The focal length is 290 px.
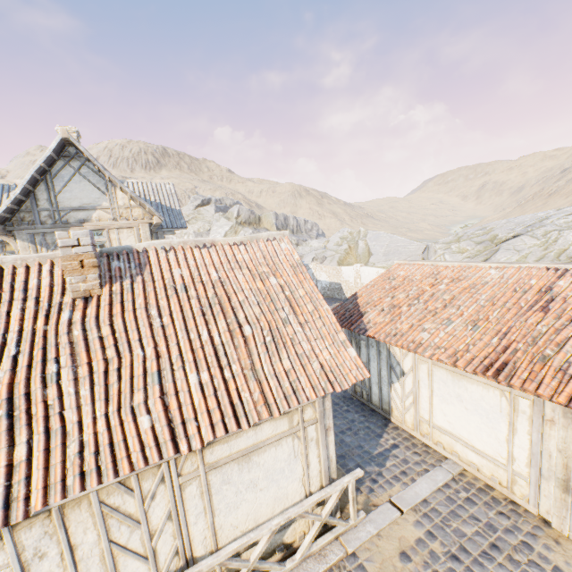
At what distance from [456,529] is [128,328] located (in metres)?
7.32

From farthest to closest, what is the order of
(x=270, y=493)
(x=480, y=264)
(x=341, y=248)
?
1. (x=341, y=248)
2. (x=480, y=264)
3. (x=270, y=493)

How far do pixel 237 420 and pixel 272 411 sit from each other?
0.62 meters

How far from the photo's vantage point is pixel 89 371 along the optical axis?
14.7 feet

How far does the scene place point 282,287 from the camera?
22.1 feet

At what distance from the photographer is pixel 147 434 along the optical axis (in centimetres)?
417

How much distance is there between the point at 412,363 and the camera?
25.5 feet

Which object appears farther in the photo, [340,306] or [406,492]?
[340,306]

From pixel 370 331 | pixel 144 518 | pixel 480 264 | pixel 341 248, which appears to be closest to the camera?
pixel 144 518

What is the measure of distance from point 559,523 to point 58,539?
324 inches

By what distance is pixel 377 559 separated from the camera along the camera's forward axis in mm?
5172

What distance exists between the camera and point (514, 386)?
189 inches

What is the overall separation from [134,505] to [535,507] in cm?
735

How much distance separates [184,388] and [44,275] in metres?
3.49

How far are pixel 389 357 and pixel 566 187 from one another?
86.5 m

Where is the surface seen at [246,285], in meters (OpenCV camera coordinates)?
(-0.89, -0.01, 6.41)

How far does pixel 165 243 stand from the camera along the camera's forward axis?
6.50m

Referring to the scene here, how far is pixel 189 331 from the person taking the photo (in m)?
5.40

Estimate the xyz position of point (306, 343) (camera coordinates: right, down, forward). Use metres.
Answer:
(0.41, 1.18, 5.85)

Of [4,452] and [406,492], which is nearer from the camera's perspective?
[4,452]

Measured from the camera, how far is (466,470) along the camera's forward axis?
6.84m

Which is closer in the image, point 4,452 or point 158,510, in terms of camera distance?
point 4,452

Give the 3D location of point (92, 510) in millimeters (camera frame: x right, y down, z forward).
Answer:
(-2582, 2999, 3816)
